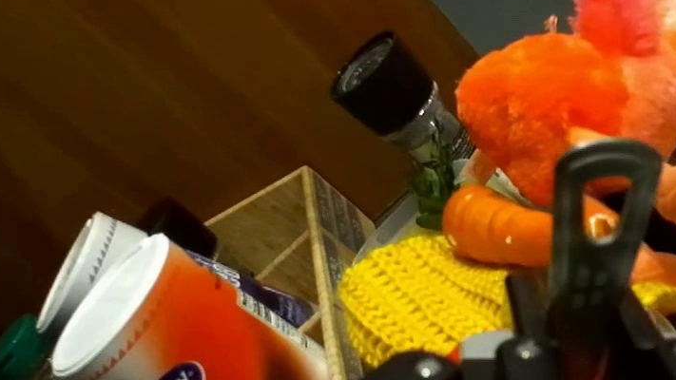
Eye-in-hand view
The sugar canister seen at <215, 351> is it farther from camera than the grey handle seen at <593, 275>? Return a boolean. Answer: True
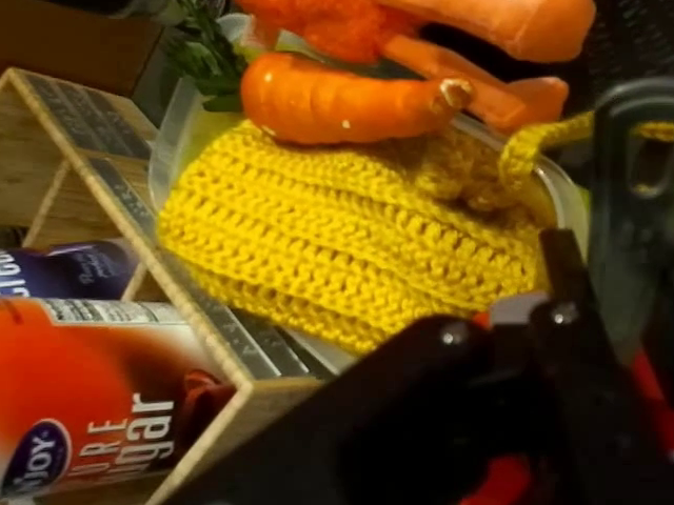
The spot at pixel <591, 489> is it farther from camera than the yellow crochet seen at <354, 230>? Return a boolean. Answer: False
